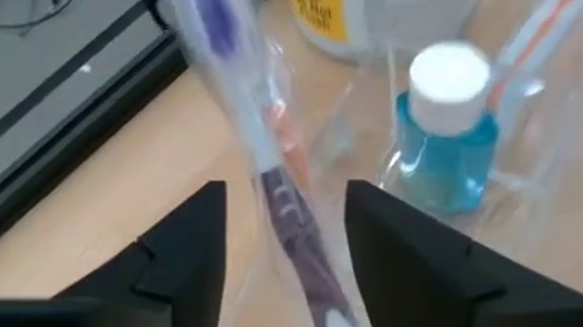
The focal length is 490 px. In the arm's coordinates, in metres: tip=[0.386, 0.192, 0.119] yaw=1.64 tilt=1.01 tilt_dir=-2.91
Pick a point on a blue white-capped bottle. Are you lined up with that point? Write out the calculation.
Blue white-capped bottle: at (447, 138)
Spot straight below the gripper: (308, 257)
Gap right in the picture ≈ 0.049 m
Gap up in the picture ≈ 0.038 m
Picture right, in the arm's axes = (cos(yaw), sin(yaw)) = (cos(1.64), sin(1.64)) = (-0.069, 0.998)
Picture up, in the arm's axes = (-sin(yaw), cos(yaw)) = (-0.998, -0.069)
Move = gap right × picture right + gap up × picture up = 0.049 × (-0.069, 0.998) + 0.038 × (-0.998, -0.069) = (-0.041, 0.046) m
Target = tip + move = (0.386, 0.192) + (-0.041, 0.046) = (0.345, 0.238) m
Distance to move = √((-0.041)² + 0.046²) = 0.062 m
Lined up (within 0.02 m)? 0.062 ≥ 0.02, so no
